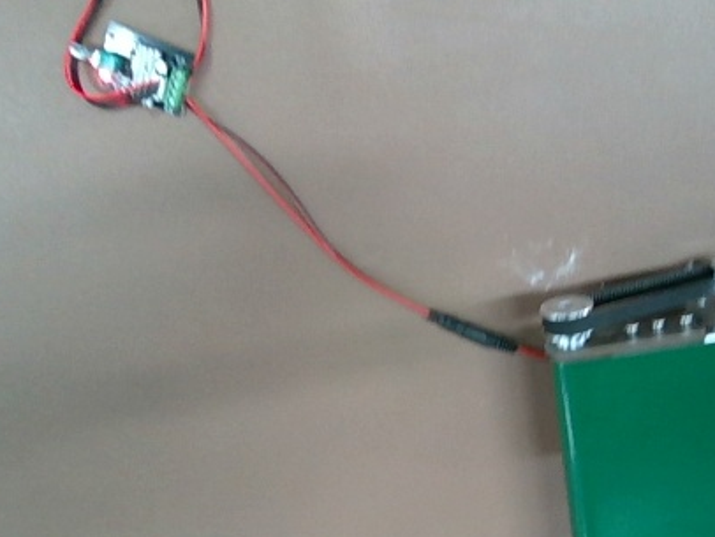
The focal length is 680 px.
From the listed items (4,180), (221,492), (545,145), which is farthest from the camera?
(221,492)

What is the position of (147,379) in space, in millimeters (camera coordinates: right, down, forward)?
(-139, 74, 453)

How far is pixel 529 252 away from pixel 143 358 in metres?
0.256

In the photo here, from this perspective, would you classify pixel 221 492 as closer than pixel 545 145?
No

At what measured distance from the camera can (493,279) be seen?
420mm

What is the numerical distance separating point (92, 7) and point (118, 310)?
17.7cm

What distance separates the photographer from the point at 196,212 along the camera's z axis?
421 mm

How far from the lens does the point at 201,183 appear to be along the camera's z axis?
416mm

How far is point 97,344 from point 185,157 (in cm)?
13.8

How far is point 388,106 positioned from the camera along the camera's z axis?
0.397 meters

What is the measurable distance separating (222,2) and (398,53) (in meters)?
0.100

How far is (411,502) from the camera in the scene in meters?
0.466

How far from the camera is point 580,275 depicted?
41.5 centimetres

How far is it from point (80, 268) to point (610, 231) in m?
0.327

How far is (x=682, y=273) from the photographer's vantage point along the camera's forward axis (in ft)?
1.257

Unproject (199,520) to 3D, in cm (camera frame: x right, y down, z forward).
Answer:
(-11.3, 18.0, 48.1)

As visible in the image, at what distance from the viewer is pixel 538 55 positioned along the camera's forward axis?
15.10 inches

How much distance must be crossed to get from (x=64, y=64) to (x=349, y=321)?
222 millimetres

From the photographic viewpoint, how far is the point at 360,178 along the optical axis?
40.9 cm

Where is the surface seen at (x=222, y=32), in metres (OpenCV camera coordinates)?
(-0.075, -0.131, 0.392)

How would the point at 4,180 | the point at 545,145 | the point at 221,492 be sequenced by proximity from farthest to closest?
the point at 221,492, the point at 4,180, the point at 545,145

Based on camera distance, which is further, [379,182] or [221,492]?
[221,492]

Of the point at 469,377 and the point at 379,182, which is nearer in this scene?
the point at 379,182
